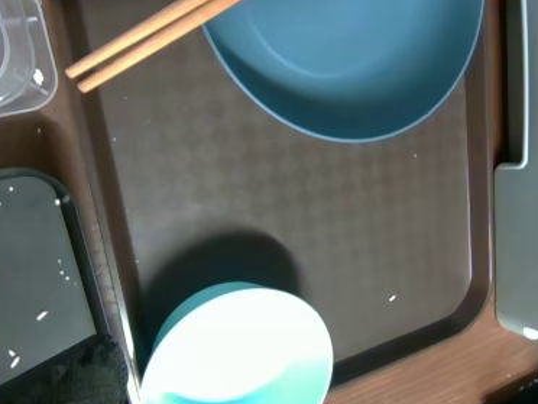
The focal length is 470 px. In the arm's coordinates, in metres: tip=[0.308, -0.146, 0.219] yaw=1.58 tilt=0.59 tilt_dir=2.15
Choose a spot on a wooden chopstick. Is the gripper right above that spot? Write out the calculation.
Wooden chopstick: at (141, 29)
Spot straight below the gripper: (158, 194)
Gap right in the picture ≈ -0.012 m
Gap up in the picture ≈ 0.089 m
Picture right, in the arm's axes = (cos(yaw), sin(yaw)) = (cos(1.58), sin(1.58)) = (-0.009, 1.000)
Picture up, in the arm's axes = (-sin(yaw), cos(yaw)) = (-1.000, -0.009)
Move = gap right × picture right + gap up × picture up = -0.012 × (-0.009, 1.000) + 0.089 × (-1.000, -0.009) = (-0.089, -0.013) m
Target = tip + move = (0.308, -0.146) + (-0.089, -0.013) = (0.219, -0.159) m
Length of the move = √((-0.089)² + (-0.013)²) = 0.090 m
Lined up (within 0.02 m)? 0.090 ≥ 0.02, so no
